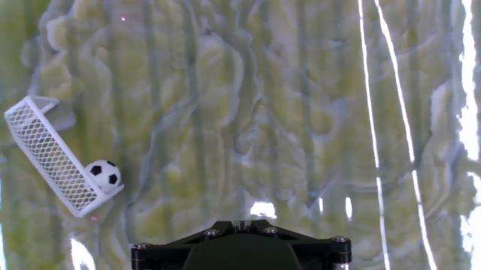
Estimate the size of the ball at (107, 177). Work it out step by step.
Actual size ≈ 3.3 cm
Opposite edges: (95, 161), (115, 187)
Size in pixels = sqrt((115 - 95)^2 + (187 - 161)^2) = 33 px
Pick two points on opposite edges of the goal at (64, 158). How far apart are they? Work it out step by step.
Actual size ≈ 11.2 cm
Opposite edges: (21, 101), (100, 204)
Size in pixels = sqrt((100 - 21)^2 + (204 - 101)^2) = 130 px
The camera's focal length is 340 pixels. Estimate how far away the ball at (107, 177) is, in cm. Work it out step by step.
Depth = focal length * actual size / size in pixels = 340 * 3.3 / 33 = 34.0 cm
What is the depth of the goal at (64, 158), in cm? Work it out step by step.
Depth = focal length * actual size / size in pixels = 340 * 11.2 / 130 = 29.3 cm
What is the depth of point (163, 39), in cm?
35.2
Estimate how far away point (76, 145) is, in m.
0.357
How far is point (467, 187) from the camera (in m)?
0.376
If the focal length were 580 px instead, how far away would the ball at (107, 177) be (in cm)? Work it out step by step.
Depth = focal length * actual size / size in pixels = 580 * 3.3 / 33 = 58.0 cm
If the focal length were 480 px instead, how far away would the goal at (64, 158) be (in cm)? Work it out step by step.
Depth = focal length * actual size / size in pixels = 480 * 11.2 / 130 = 41.4 cm
